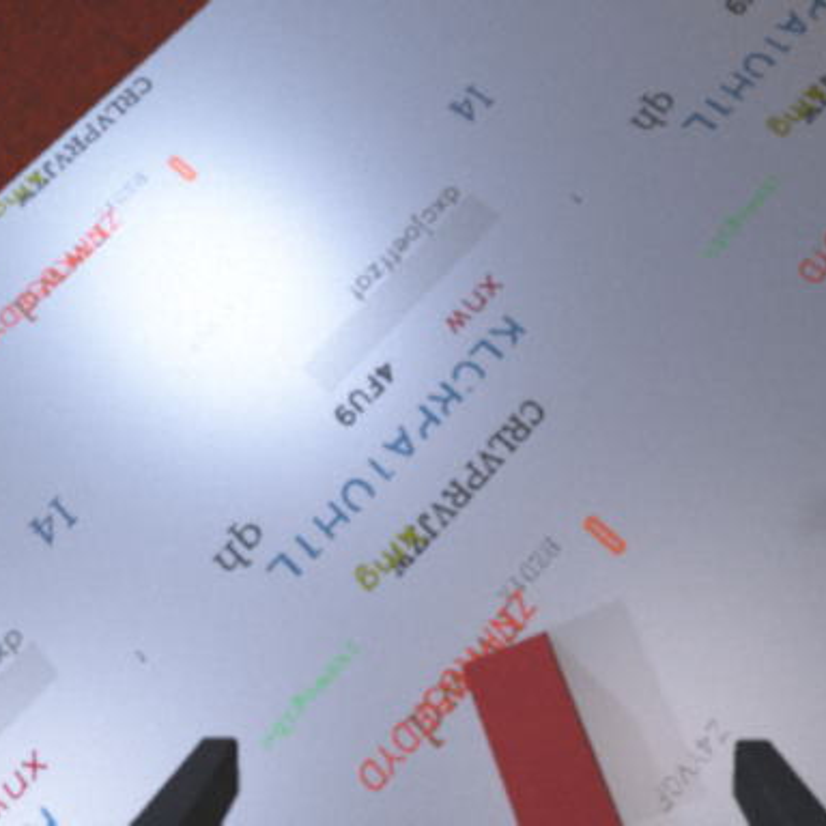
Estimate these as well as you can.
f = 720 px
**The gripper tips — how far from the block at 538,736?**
The gap from the gripper tips to the block at 538,736 is around 11.5cm.

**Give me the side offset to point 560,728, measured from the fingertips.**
The sideways correction needed to align the end effector with point 560,728 is 2.5cm to the right.

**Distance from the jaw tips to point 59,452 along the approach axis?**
To be level with point 59,452, the gripper must still advance 19.2cm.

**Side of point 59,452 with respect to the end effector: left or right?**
With respect to the fingers, point 59,452 is located on the left.

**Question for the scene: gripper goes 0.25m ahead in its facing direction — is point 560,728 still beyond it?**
no

